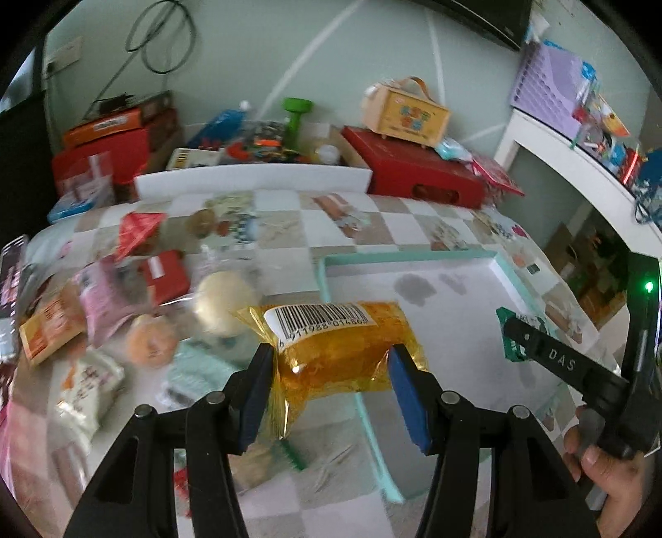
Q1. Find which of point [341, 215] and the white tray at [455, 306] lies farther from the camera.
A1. point [341, 215]

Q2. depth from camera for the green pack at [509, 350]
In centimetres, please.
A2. ~17.8 centimetres

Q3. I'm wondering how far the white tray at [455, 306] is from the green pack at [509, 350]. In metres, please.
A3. ~0.107 metres

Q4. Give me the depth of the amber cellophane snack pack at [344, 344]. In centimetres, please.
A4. ~10.9 centimetres

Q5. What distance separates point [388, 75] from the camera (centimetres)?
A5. ~49.6 centimetres

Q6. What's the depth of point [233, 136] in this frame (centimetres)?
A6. ~50.2 centimetres

